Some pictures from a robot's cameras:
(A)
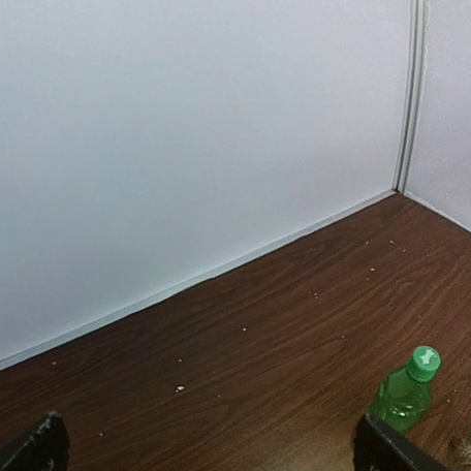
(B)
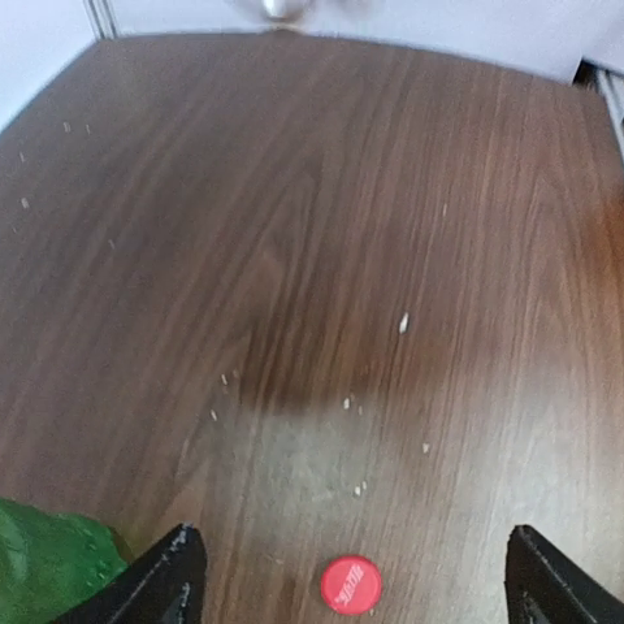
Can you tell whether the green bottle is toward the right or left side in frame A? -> Right.
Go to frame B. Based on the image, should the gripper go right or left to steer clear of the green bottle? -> Right.
